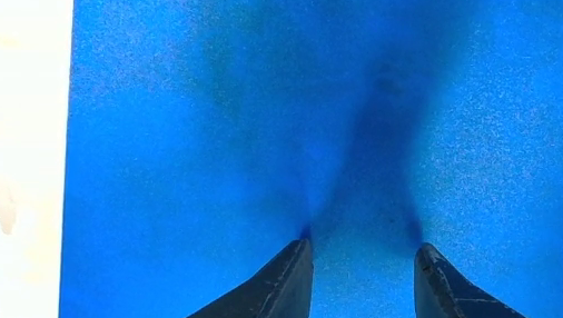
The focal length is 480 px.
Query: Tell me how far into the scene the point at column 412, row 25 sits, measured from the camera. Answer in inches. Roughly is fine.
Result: 5 inches or so.
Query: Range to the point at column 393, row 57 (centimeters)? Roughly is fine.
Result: 13 centimeters, roughly.
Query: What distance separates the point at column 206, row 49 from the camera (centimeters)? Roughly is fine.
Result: Its depth is about 13 centimeters.
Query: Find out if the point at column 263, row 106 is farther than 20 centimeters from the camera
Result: nope
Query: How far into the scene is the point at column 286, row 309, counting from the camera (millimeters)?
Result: The point at column 286, row 309 sits about 102 millimeters away.
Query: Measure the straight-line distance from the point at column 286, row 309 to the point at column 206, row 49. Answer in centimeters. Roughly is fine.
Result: Somewhere around 7 centimeters.
